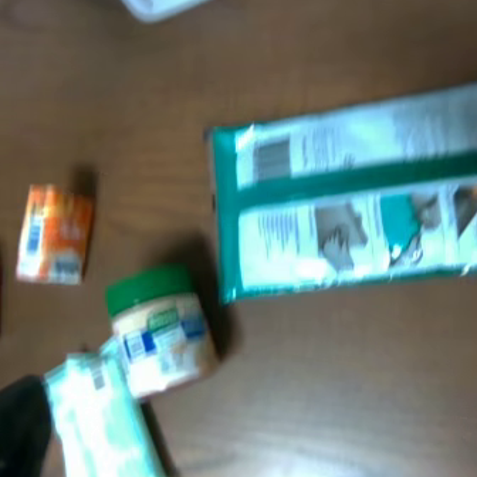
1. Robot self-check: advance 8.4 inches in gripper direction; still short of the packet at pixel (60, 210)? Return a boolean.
true
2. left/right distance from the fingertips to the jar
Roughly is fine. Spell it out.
left: three inches
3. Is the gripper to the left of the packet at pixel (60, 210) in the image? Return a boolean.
false
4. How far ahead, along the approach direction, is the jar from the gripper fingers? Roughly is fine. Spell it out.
seven inches
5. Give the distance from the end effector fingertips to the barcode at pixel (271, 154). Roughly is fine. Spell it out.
eleven inches
